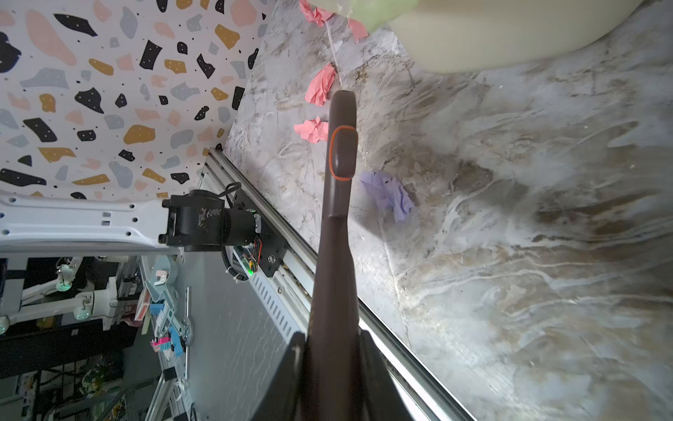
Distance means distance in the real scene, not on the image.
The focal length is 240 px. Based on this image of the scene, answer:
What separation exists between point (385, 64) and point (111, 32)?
0.519 metres

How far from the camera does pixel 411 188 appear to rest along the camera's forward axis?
0.909 ft

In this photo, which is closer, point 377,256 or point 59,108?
point 377,256

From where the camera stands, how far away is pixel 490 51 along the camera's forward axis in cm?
20.7

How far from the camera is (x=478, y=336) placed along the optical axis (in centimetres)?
22.0

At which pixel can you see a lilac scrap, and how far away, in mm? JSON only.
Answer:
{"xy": [389, 195], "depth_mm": 294}

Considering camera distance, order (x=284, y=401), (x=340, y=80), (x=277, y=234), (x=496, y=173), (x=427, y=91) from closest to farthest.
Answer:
(x=284, y=401) < (x=496, y=173) < (x=427, y=91) < (x=340, y=80) < (x=277, y=234)

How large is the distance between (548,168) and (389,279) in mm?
180

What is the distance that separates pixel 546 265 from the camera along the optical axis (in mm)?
196

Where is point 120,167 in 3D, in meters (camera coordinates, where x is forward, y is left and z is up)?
(0.546, 0.487, 0.090)

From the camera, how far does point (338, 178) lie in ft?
0.473

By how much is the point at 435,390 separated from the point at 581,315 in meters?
0.142

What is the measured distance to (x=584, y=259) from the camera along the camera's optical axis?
0.603ft

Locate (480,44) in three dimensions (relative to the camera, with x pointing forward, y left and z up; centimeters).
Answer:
(19.9, -12.7, 13.0)

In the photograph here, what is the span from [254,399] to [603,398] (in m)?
0.440

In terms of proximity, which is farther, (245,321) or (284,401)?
(245,321)

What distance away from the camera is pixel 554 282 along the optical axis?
0.193 m

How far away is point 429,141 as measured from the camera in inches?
10.65
